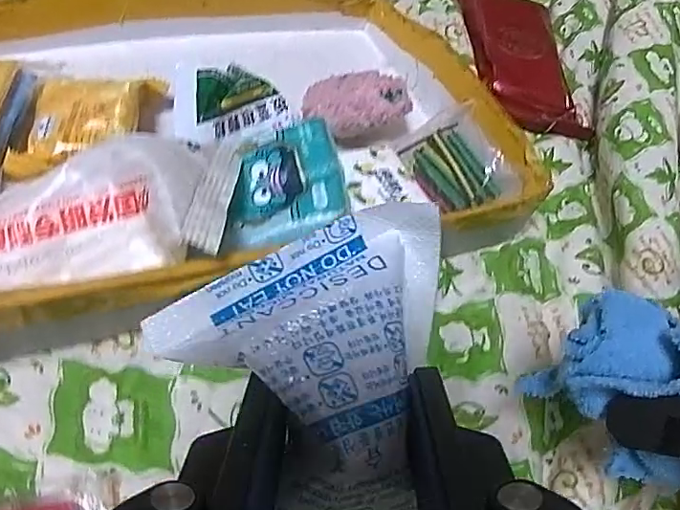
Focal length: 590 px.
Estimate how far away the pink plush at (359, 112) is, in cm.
30.8
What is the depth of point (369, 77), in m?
0.299
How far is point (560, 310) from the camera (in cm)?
27.6
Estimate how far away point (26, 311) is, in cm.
16.3
